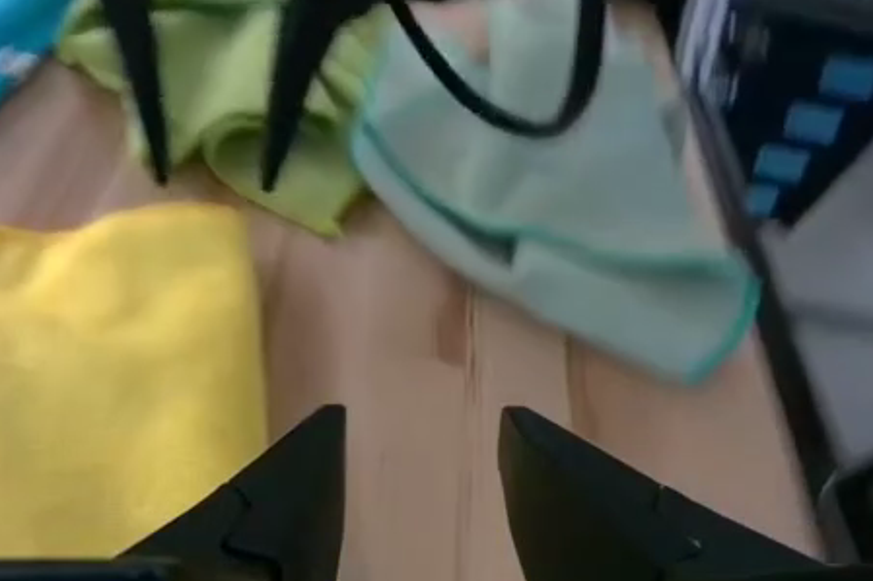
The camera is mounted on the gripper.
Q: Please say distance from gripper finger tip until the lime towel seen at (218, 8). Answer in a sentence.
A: Measured from the fingertips, the lime towel seen at (218, 8) is 0.349 meters away.
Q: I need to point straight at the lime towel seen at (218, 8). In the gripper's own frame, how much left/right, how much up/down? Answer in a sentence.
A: The alignment correction needed for the lime towel seen at (218, 8) in the gripper's own frame is 0.104 meters left and 0.107 meters up.
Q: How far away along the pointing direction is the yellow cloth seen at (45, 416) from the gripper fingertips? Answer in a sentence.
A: The fingertips would come level with the yellow cloth after a forward move of 0.087 meters.
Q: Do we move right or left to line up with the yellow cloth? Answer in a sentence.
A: For alignment with the yellow cloth, the direction of travel is left.
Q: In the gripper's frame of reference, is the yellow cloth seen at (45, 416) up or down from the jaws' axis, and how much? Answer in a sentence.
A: In the tool frame, the vertical correction needed to align with the yellow cloth seen at (45, 416) is 0.042 meters down.
